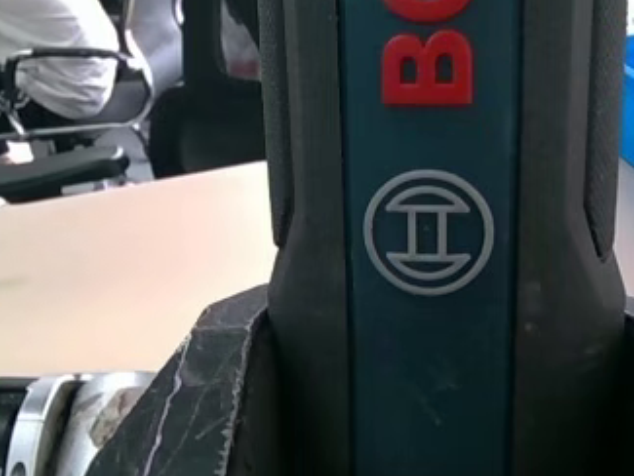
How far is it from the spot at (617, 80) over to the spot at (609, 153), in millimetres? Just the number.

6

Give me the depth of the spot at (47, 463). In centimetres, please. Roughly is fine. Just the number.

26

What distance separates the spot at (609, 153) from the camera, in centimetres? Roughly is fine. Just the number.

7

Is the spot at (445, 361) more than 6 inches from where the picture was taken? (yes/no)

No

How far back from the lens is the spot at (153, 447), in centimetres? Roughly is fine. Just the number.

6

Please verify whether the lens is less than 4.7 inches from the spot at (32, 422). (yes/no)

No

